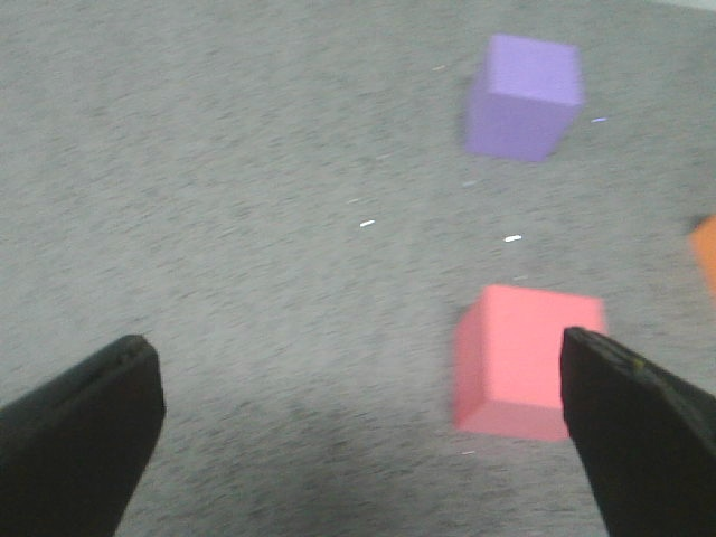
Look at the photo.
Find the distance between the point at [426, 204] and the camera.
385 mm
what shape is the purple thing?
roughly a cube
camera distance: the pinkish-red block at [516, 358] less than the purple block at [524, 96]?
Yes
What's the camera depth reading for the point at [322, 488]?
282 mm
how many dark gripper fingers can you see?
there are two dark gripper fingers.
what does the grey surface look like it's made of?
it looks like a fuzzy, felt-like or carpet-like fabric.
Find the depth of the point at [478, 463].
297 mm
